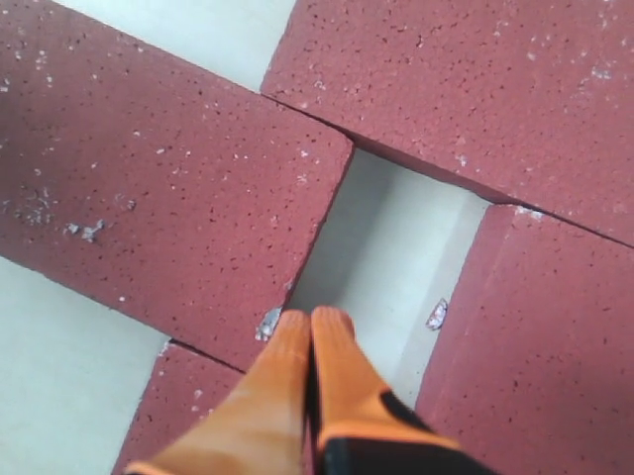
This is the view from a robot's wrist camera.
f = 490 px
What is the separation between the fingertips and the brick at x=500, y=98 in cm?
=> Around 15.4 cm to the brick at x=500, y=98.
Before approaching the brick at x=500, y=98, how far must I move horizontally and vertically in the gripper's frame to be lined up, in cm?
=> Move the gripper 8.4 cm right and 4.5 cm up.
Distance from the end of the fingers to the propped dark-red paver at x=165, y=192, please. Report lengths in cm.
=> approx 13.6 cm
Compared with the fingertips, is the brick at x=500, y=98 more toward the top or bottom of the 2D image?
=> The brick at x=500, y=98 is nearer the top of the 2D image than the fingertips.
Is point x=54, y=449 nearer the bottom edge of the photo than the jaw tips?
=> Yes.
